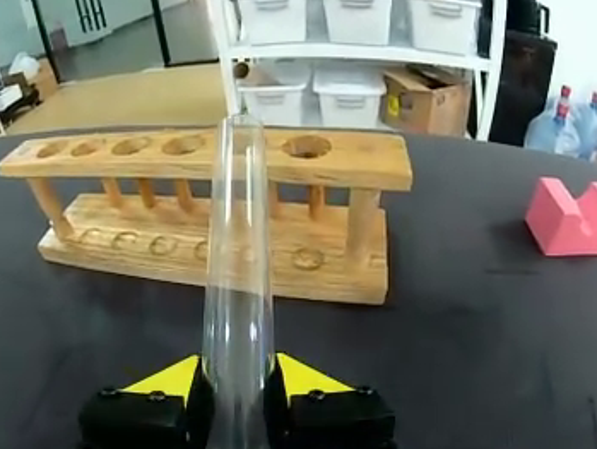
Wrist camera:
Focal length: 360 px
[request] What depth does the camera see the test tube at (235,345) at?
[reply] It's 0.096 m away.
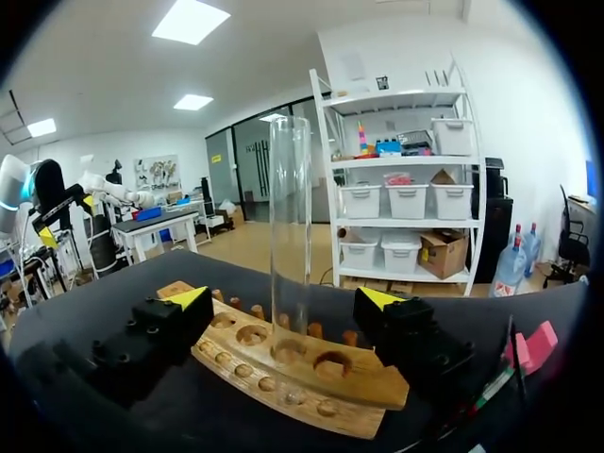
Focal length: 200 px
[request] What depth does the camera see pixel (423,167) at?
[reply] It's 1.367 m away.
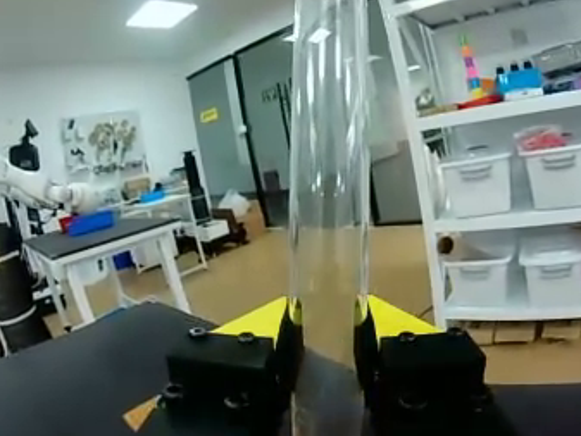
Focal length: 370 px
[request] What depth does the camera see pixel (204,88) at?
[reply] It's 4.629 m away.
